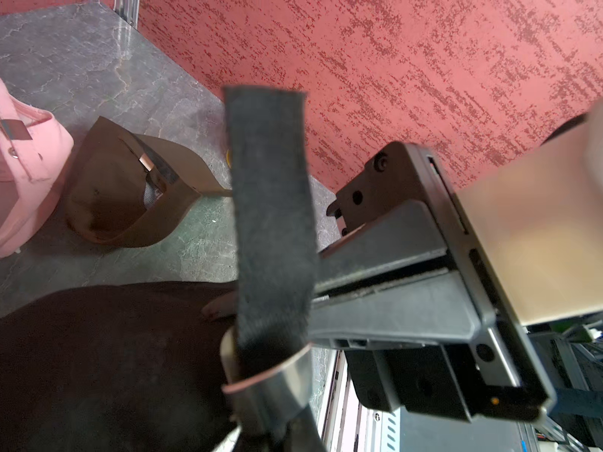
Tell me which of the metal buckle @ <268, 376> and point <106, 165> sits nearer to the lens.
The metal buckle @ <268, 376> is nearer.
